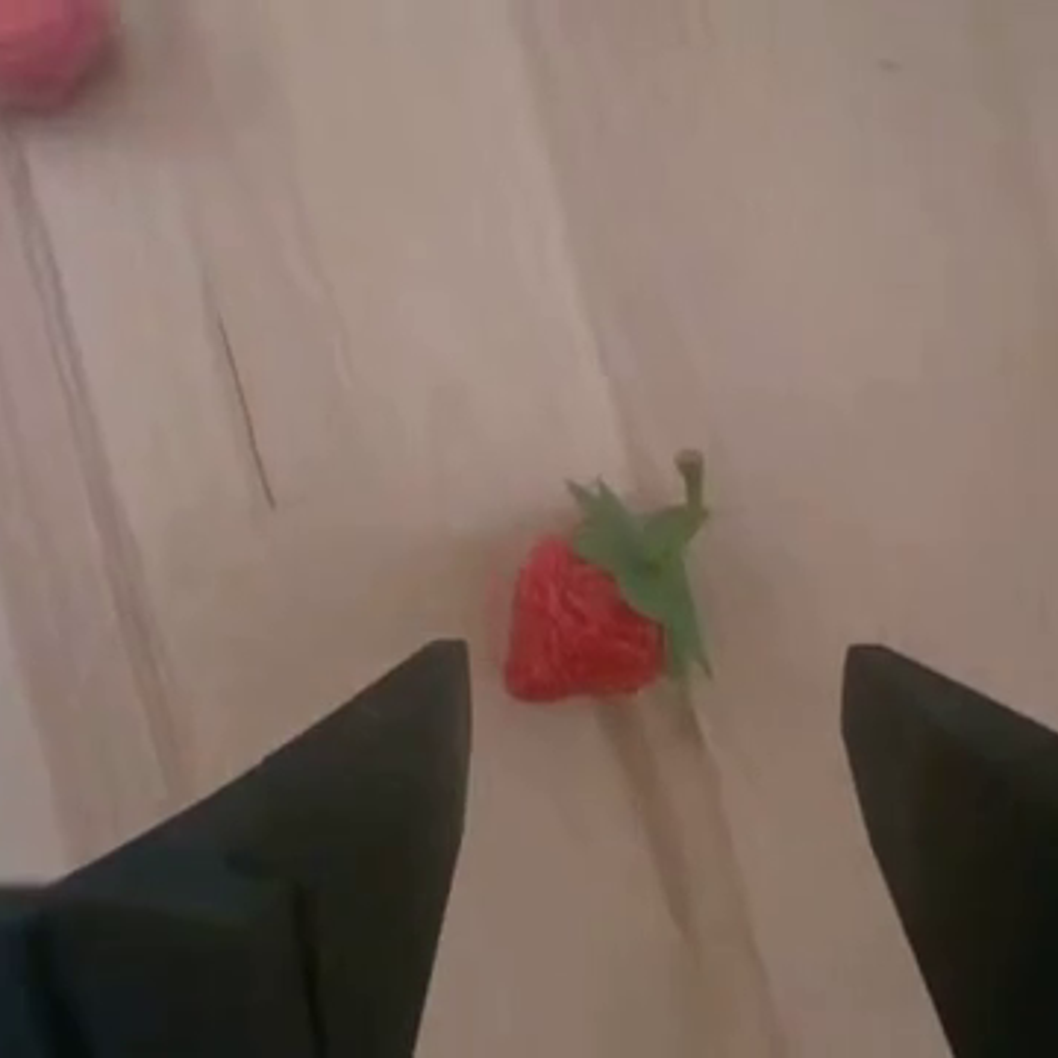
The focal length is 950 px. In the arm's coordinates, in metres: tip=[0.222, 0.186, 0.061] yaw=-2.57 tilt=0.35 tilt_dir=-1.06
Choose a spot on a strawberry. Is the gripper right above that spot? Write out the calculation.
Strawberry: at (598, 612)
Spot straight below the gripper: (644, 630)
Error right in the image ≈ -0.007 m
Error up in the image ≈ 0.003 m
Image right, in the arm's axes = (cos(yaw), sin(yaw)) = (cos(-2.57), sin(-2.57)) = (-0.841, -0.541)
Image up, in the arm's axes = (-sin(yaw), cos(yaw)) = (0.541, -0.841)
Move = error right · image right + error up · image up = -0.007 · (-0.841, -0.541) + 0.003 · (0.541, -0.841) = (0.008, 0.001) m
New position = tip + move = (0.222, 0.186) + (0.008, 0.001) = (0.230, 0.187) m
Length of the move = √(0.008² + 0.001²) = 0.008 m
Lined up (within 0.02 m)? 0.008 < 0.02, so yes
